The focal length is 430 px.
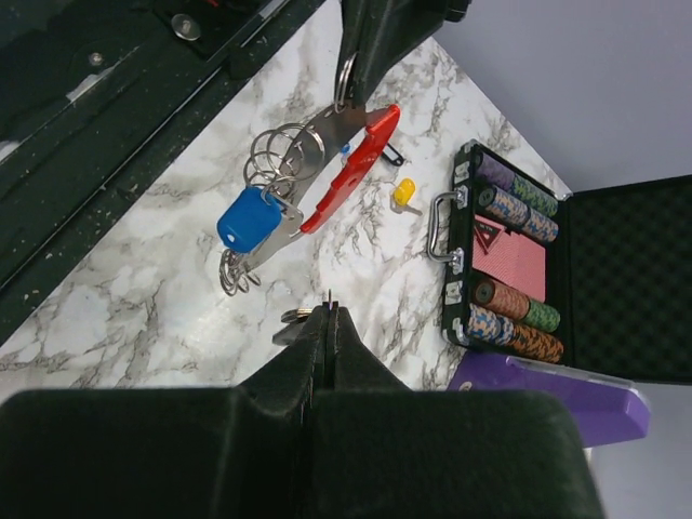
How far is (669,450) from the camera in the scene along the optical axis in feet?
1.89

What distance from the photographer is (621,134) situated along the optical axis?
0.72 metres

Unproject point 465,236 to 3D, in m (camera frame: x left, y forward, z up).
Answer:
(-0.151, 0.550, 0.033)

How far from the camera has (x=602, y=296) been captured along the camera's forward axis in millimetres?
620

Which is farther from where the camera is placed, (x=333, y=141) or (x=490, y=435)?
(x=333, y=141)

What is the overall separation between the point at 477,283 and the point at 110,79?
1.547ft

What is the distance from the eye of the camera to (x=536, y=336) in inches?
22.29

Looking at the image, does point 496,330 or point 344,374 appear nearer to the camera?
point 344,374

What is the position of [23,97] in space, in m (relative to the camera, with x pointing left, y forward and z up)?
(0.270, 0.348, 0.136)

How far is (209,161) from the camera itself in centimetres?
42.6

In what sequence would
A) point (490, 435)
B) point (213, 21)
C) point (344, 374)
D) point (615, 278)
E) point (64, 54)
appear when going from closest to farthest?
1. point (490, 435)
2. point (344, 374)
3. point (64, 54)
4. point (213, 21)
5. point (615, 278)

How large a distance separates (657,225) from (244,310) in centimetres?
59.8

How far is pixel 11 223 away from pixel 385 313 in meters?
0.36

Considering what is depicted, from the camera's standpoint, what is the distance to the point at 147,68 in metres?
0.41

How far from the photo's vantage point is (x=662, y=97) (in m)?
0.65

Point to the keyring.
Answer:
(356,164)

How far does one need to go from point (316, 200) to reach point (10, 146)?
0.910 ft

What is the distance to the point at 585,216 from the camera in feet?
2.23
